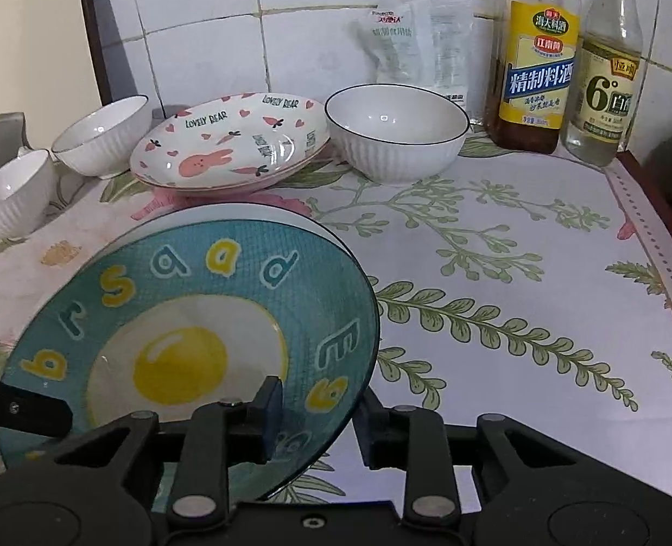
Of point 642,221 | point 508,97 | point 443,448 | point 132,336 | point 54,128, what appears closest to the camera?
point 443,448

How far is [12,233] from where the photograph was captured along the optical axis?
30.3 centimetres

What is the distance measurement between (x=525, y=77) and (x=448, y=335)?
27.9 centimetres

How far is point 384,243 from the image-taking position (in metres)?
0.274

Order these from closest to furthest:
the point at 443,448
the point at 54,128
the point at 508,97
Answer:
the point at 443,448 → the point at 508,97 → the point at 54,128

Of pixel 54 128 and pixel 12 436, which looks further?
pixel 54 128

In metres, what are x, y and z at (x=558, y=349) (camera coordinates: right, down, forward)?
(0.128, 0.042, 0.204)

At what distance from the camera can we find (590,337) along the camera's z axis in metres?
0.209

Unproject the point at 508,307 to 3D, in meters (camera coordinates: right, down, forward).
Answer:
(0.104, 0.020, 0.229)

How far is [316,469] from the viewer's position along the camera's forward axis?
16.4 cm

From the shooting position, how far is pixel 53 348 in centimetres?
16.5

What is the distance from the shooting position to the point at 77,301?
0.185m

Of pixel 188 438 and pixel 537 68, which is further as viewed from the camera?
pixel 537 68

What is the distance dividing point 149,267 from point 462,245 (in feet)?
0.661

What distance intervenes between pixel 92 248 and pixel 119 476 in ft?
0.941

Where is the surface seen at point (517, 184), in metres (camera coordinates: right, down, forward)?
(0.162, -0.080, 0.329)

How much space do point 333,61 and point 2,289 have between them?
40.0 centimetres

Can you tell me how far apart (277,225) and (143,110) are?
0.266m

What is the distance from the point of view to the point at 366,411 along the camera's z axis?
0.100m

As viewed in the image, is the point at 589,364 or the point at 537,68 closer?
the point at 589,364

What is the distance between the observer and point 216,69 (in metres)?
0.421

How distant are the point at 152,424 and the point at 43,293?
254 mm

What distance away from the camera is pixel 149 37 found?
1.281 feet
